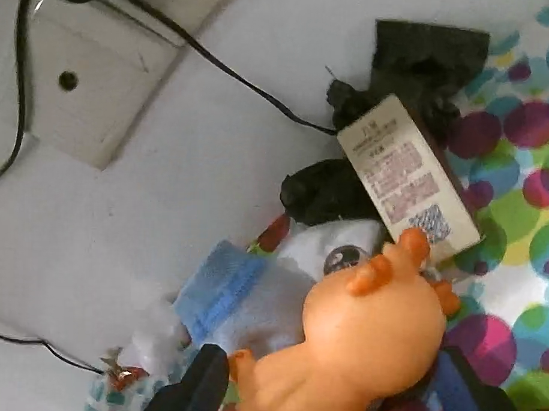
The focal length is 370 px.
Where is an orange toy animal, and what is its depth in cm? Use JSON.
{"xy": [372, 318], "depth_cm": 10.3}
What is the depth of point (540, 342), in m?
0.111
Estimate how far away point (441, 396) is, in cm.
10.4
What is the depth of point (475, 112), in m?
0.165
